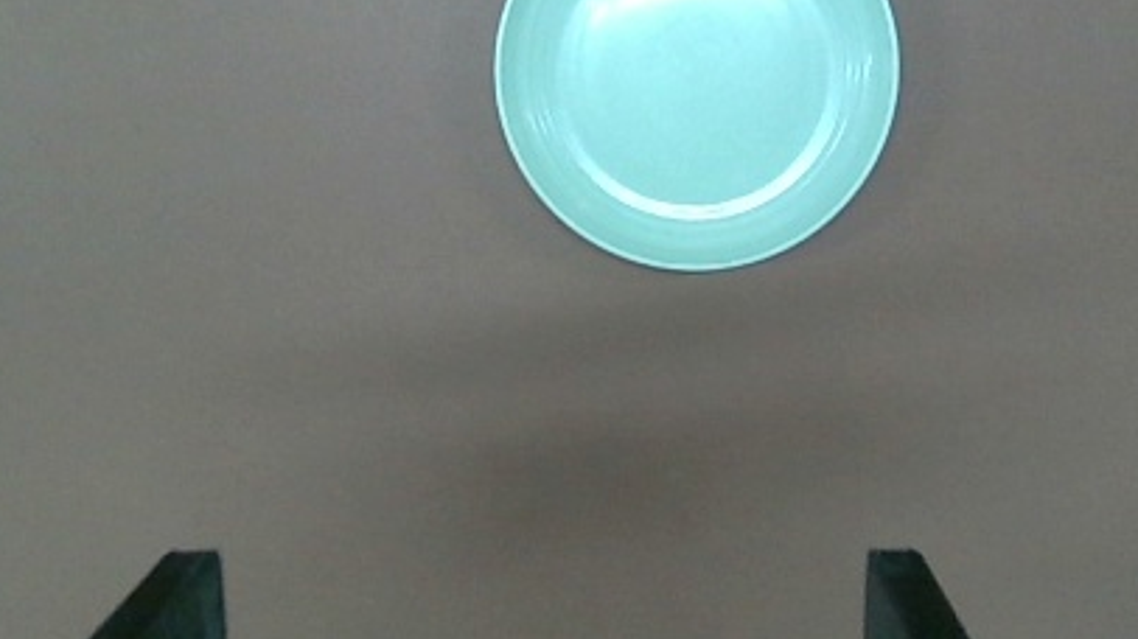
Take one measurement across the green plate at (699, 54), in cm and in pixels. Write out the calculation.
Actual size: about 19.7 cm
Opposite edges: (497, 70), (898, 70)
Apparent size = 898 - 497 = 401 px
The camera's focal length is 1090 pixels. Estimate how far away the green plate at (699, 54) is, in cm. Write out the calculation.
Distance = focal length * actual size / apparent size = 1090 * 19.7 / 401 = 53.5 cm
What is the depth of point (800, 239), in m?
0.539
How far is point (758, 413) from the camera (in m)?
0.569
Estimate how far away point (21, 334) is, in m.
0.571
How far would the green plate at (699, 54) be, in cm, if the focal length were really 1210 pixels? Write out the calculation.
Distance = focal length * actual size / apparent size = 1210 * 19.7 / 401 = 59.4 cm
